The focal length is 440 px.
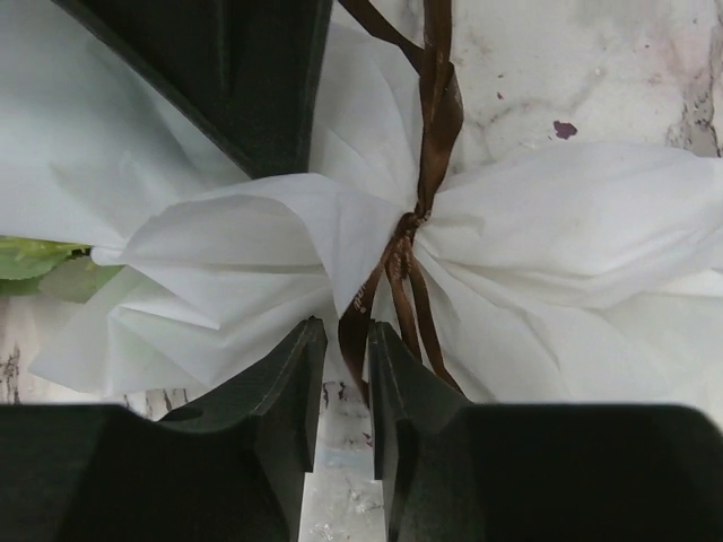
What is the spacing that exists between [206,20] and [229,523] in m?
0.100

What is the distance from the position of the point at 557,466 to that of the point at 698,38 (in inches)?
8.83

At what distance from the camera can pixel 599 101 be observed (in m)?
0.182

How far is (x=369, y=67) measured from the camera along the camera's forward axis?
16.5 cm

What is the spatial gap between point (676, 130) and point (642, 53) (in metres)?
0.036

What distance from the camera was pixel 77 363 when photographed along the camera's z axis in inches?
6.04

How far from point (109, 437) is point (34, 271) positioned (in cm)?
16.4

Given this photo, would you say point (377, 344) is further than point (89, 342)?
No

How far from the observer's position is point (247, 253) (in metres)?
0.137

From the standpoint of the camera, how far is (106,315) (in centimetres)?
14.9

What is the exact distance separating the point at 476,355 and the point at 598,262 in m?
0.055

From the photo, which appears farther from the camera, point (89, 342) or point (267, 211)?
point (89, 342)

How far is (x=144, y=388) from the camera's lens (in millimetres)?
157

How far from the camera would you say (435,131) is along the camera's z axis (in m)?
0.170

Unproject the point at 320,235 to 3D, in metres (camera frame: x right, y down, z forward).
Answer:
(-0.012, -0.011, 0.123)

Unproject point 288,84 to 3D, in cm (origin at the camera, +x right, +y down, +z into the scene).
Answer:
(-2.0, -4.9, 11.3)

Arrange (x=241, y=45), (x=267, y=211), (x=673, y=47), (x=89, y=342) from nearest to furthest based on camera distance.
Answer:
(x=241, y=45) → (x=267, y=211) → (x=89, y=342) → (x=673, y=47)

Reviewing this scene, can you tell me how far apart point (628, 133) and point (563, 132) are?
26 millimetres

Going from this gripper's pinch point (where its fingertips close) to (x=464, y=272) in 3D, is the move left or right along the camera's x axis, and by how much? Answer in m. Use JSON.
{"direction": "right", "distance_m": 0.044}

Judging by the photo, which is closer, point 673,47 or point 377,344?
point 377,344

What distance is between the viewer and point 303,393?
107 mm

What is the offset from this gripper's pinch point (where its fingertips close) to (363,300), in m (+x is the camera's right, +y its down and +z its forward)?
(0.006, -0.011, 0.001)

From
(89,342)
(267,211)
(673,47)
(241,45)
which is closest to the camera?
(241,45)

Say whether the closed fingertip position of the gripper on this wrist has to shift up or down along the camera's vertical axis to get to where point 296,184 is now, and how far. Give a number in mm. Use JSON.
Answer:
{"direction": "up", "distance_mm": 44}

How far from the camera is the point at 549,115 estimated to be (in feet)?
0.603

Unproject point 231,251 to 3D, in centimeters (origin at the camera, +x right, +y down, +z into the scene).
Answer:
(-4.1, -0.8, 13.6)

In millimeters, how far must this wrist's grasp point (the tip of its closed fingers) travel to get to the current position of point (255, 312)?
31
